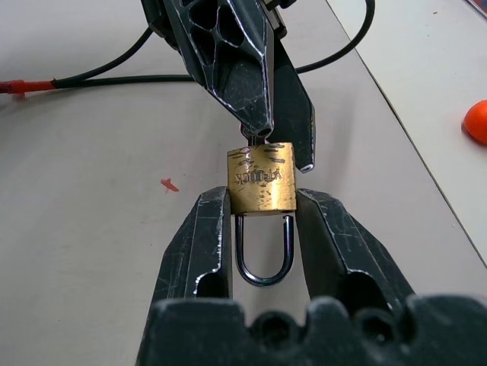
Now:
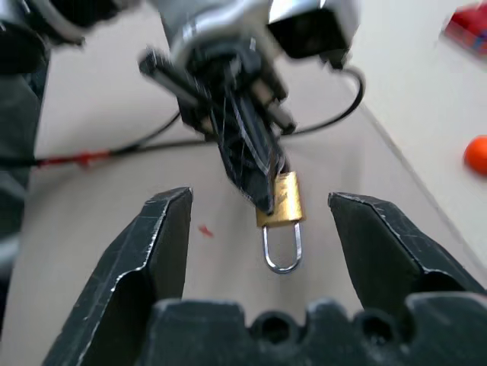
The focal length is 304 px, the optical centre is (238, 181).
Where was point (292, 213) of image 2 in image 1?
moved
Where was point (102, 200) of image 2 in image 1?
[41, 141]
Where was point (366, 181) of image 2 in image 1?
[361, 137]
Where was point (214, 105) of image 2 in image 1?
out of view
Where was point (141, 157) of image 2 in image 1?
[93, 93]
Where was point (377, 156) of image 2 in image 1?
[374, 110]
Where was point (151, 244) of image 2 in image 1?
on the gripper
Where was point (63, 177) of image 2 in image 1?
out of view
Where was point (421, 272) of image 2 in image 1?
on the gripper
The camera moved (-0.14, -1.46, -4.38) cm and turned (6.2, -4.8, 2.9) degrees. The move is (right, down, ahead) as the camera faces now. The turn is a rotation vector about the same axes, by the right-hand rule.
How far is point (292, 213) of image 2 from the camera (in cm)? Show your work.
Same point in image 1: it moved, so can't triangulate
Depth ≈ 13.9 cm
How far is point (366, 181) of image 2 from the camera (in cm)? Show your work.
Same point in image 1: (361, 137)
Lens distortion: small
Corrected for the turn = (361, 137) rotated by (-6.2, 4.8, -2.9) degrees = (389, 162)
Shift in x = 389 − 366 = 23 px
Pixels from centre = 389 − 238 = 151 px
Depth = (focal length × move right − pixels from centre × move ahead) ÷ shift = (304 × (-0.14) − 151 × (-4.38)) ÷ 23 = (-42.56 − (-661.38)) ÷ 23 = 618.82 ÷ 23 = 26.9 cm
